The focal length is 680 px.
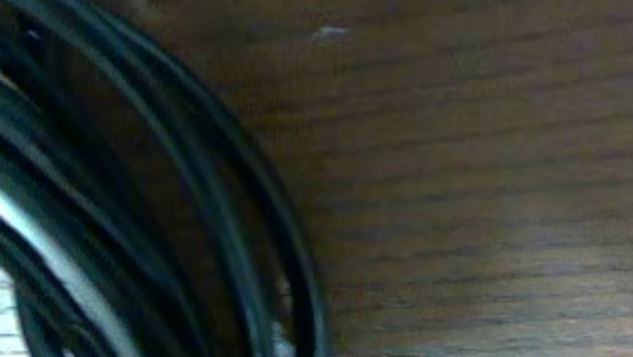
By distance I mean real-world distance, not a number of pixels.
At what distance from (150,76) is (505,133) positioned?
46mm

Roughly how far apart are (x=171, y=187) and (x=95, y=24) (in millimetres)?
25

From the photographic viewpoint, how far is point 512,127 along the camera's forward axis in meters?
0.096

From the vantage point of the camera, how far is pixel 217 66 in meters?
0.092

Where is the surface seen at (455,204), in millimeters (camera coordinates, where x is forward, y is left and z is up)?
(98, -18, -4)

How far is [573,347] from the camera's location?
0.103 metres

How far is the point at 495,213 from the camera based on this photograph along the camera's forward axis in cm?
9.8

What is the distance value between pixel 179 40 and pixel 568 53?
49 mm

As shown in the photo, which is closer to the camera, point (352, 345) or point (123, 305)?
point (123, 305)

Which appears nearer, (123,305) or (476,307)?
(123,305)

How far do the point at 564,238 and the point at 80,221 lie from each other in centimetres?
6.4

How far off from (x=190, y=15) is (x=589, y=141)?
54mm

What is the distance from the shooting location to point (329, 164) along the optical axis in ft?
0.314

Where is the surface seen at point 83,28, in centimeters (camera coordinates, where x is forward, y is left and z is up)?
(8.0, 2.8, 1.8)

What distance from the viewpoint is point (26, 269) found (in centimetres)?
8.0

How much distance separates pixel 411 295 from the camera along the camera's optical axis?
10.0 centimetres

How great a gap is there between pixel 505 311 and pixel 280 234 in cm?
3.4

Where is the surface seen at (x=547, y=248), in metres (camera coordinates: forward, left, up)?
(0.100, -0.030, -0.010)

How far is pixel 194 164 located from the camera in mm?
87

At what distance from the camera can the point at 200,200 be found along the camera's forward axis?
0.088 metres
